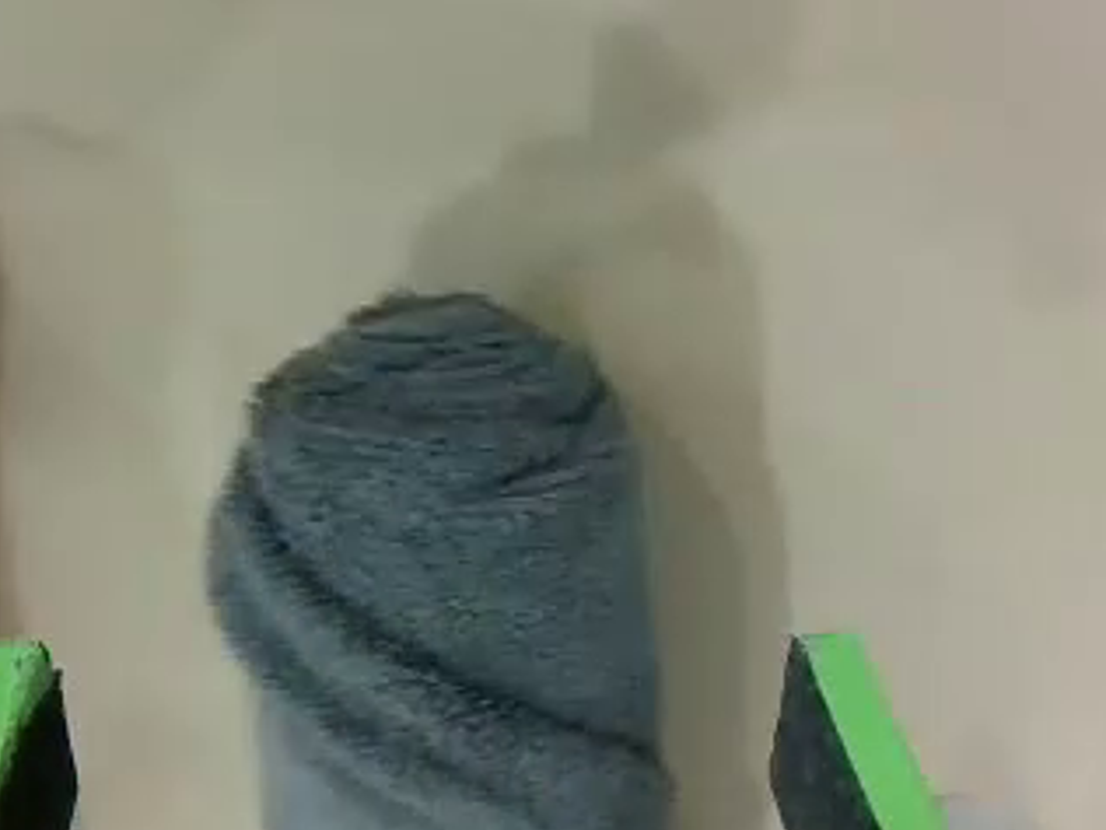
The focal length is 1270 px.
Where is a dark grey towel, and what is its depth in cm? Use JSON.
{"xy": [425, 520], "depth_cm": 18.8}
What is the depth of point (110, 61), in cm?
26.9
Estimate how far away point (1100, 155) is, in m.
0.198
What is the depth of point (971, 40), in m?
0.201
